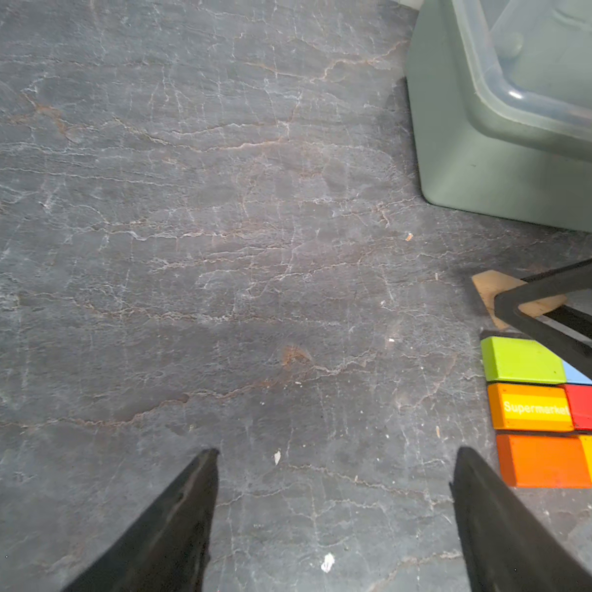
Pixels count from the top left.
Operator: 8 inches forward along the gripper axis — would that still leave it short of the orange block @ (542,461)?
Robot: No
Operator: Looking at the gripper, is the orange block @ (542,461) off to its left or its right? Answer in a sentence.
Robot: In this image, the orange block @ (542,461) sits on the gripper's right.
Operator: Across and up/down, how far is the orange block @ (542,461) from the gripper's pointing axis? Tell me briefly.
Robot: It's 5.6 inches right and 4.5 inches down.
